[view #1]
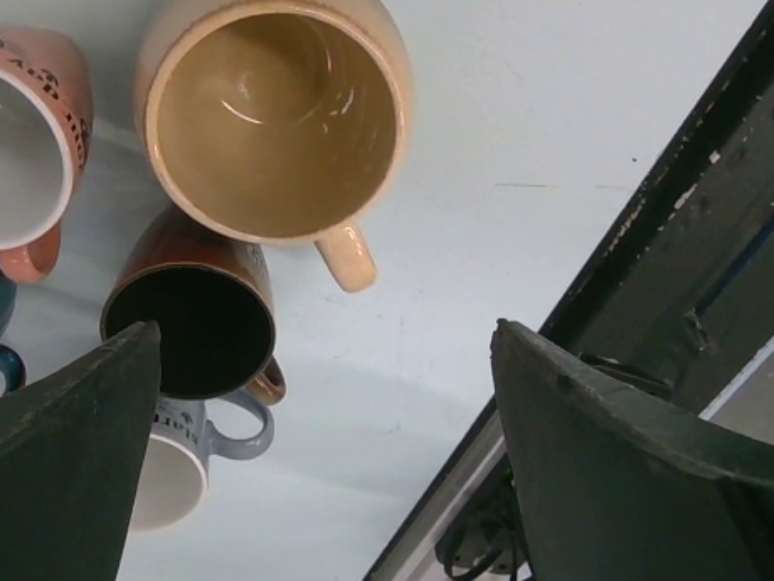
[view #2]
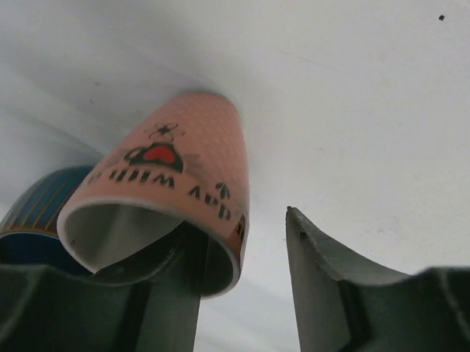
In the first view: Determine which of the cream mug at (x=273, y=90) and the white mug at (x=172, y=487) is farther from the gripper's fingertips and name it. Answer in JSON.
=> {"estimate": "white mug"}
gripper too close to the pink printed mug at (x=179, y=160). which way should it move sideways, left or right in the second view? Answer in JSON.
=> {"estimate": "right"}
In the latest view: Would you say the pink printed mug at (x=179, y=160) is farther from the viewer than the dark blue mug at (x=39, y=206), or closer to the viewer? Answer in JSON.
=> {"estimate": "closer"}
